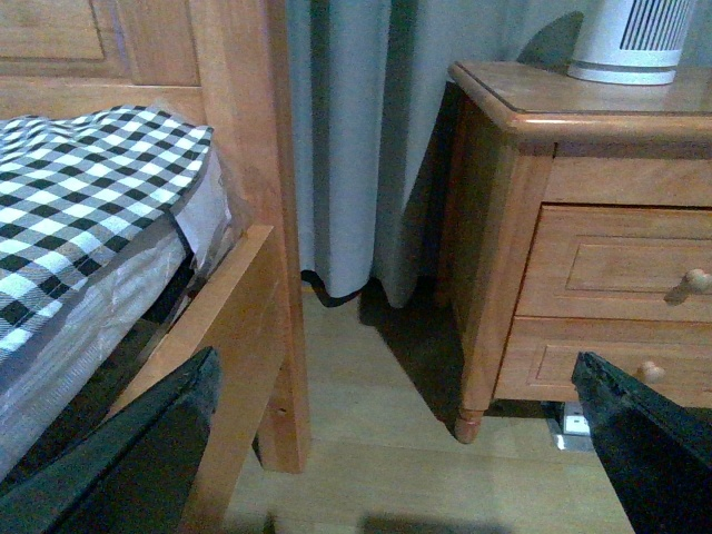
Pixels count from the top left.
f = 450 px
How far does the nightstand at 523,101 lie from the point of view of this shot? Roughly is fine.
Roughly 43 cm
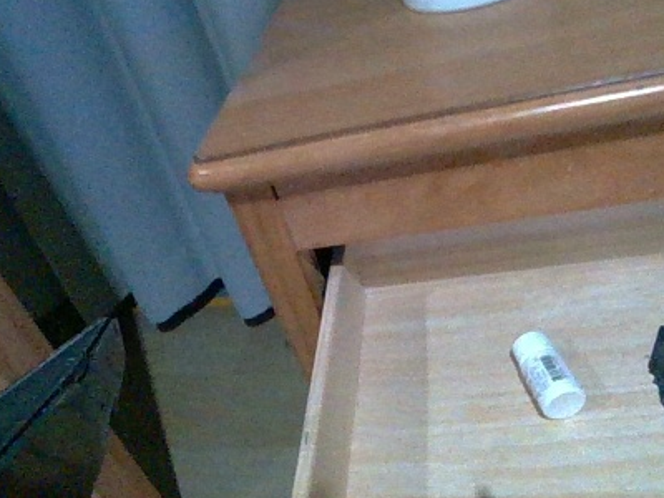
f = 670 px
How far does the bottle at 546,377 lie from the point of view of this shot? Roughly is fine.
Roughly 45 cm
